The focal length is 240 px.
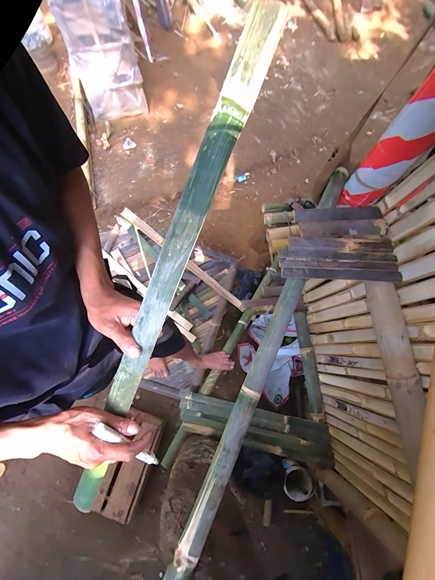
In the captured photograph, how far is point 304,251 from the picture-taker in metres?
0.711

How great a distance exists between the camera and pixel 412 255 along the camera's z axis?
65.9 centimetres

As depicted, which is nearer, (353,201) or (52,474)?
(353,201)

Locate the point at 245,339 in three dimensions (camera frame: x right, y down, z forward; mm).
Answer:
(227, 398, 1887)

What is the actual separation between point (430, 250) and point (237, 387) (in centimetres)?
152.9

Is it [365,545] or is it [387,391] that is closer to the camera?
[387,391]

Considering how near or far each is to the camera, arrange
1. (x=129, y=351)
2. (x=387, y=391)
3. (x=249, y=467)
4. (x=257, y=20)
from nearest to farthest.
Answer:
(x=257, y=20) < (x=129, y=351) < (x=387, y=391) < (x=249, y=467)

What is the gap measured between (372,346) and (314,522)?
1627 millimetres

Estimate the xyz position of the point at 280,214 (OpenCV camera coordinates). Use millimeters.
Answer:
(428, -501, 1642)

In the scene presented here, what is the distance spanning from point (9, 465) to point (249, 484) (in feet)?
5.362

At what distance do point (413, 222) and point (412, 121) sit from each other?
23.9cm

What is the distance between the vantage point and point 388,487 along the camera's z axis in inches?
30.55

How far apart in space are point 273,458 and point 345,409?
0.702 m

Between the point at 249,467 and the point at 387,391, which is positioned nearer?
the point at 387,391

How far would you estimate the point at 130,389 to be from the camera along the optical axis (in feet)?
1.137

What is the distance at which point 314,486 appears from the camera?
1.482m

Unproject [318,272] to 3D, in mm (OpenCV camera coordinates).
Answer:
(291, -48, 690)

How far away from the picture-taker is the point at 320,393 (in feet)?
3.922

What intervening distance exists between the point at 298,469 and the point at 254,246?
5.702 feet

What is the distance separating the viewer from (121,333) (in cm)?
32.7

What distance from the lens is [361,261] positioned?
699mm

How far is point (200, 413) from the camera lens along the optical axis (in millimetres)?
1134

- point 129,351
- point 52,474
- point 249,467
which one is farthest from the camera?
point 52,474
